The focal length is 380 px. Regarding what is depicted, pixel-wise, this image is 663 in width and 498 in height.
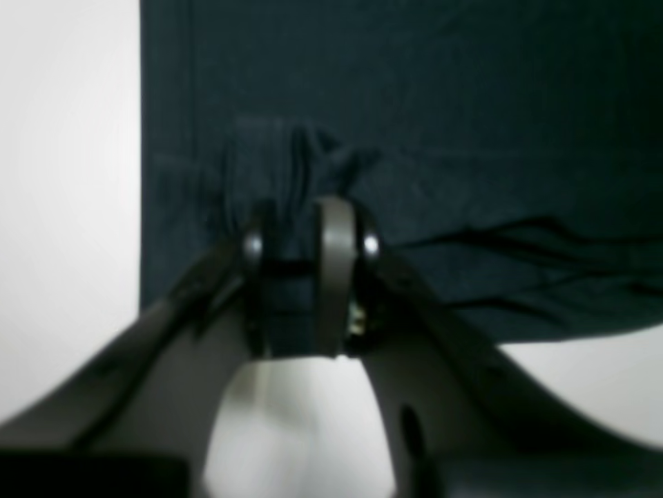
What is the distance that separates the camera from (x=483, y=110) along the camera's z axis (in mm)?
234

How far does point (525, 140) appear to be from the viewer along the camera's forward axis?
23.7cm

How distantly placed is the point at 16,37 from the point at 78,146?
0.07m

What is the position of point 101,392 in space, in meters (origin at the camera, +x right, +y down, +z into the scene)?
(-0.035, 0.022, 0.054)

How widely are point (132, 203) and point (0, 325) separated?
75 mm

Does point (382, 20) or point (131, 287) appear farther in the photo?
point (382, 20)

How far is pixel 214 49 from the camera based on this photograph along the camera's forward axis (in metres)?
0.20

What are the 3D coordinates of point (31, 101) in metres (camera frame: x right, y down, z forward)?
(-0.145, -0.071, 0.170)

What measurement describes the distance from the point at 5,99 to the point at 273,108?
0.13 m

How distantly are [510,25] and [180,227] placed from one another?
9.25 inches

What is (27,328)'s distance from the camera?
150 millimetres

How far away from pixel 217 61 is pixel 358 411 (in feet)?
0.65

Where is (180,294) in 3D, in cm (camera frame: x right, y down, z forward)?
(-3.4, 1.0, 8.1)

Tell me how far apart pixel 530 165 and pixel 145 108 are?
21.3cm

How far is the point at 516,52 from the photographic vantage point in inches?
9.52

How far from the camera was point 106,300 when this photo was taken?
160 millimetres

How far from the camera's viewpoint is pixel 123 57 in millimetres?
184

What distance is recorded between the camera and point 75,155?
170 millimetres

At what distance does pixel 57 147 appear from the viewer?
0.17 meters

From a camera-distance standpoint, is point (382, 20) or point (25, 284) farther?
point (382, 20)
